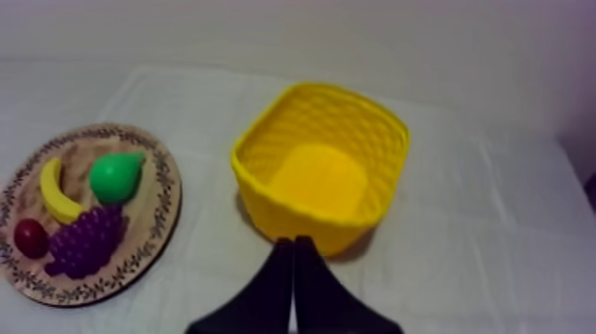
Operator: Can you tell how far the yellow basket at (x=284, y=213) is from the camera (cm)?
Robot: 34.4cm
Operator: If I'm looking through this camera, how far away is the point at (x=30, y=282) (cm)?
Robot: 30.8cm
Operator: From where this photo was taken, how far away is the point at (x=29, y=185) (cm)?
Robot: 40.0cm
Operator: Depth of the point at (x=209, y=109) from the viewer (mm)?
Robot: 569mm
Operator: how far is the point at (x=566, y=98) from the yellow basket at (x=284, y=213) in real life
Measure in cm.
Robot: 73.2cm
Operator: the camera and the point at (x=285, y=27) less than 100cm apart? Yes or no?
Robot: yes
